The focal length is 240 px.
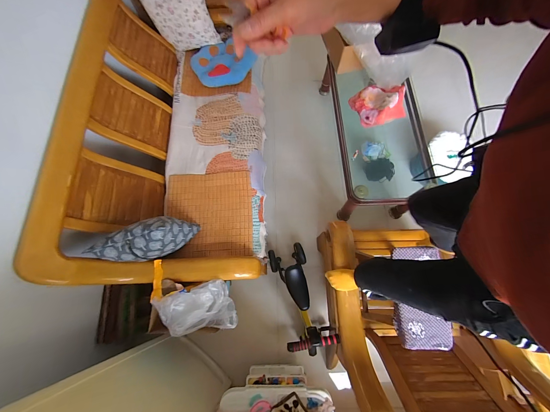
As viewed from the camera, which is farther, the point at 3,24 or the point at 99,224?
the point at 3,24

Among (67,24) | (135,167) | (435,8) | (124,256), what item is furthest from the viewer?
(67,24)

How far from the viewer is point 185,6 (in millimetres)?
1366

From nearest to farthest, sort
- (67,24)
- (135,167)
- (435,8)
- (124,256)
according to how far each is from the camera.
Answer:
(435,8)
(124,256)
(135,167)
(67,24)

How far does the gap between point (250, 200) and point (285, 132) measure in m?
0.873

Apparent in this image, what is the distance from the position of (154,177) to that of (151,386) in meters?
0.968

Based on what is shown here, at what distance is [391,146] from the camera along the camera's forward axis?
5.551ft

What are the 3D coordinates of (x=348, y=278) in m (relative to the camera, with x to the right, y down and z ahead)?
(0.315, 0.309, 1.030)

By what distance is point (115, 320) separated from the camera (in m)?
1.245

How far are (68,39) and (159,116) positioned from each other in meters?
0.870

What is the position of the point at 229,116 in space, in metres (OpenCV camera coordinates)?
(-0.277, -0.551, 1.482)

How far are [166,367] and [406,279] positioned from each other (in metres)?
1.155

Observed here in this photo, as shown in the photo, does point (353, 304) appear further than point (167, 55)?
No

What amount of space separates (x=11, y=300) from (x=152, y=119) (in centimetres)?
106.0

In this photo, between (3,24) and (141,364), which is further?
(3,24)

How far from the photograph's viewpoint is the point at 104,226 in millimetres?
1074

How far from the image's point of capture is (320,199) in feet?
5.987

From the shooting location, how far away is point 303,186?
6.117 feet

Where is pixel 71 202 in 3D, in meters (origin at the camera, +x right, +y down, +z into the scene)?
(-0.840, -0.014, 0.997)

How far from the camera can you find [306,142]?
200.1 cm

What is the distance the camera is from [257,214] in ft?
4.389

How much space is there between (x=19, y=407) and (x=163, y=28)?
182.0cm

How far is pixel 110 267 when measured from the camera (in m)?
1.012
